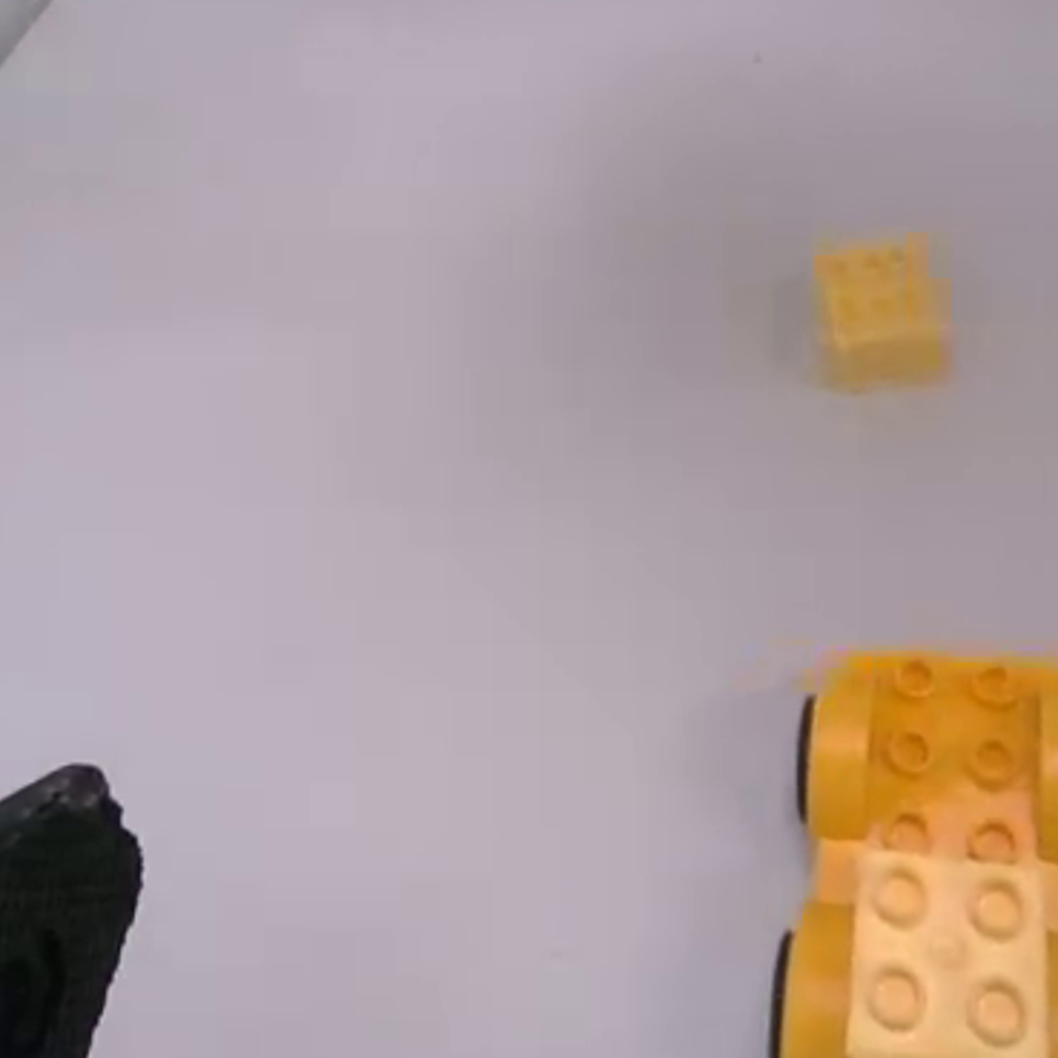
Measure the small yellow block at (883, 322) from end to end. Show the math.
Real span ≈ 4.2 cm
Edges: (883, 239), (883, 388)
Span in pixels = 388 - 239 = 149 px
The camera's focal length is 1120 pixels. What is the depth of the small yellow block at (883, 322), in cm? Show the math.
Distance from the camera = focal length · real span / span in pixels = 1120 · 4.2 / 149 = 31.6 cm
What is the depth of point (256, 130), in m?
0.437
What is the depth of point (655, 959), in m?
0.228
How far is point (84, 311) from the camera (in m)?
0.392
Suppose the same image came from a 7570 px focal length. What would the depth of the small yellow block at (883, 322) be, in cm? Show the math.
Distance from the camera = focal length · real span / span in pixels = 7570 · 4.2 / 149 = 213.4 cm
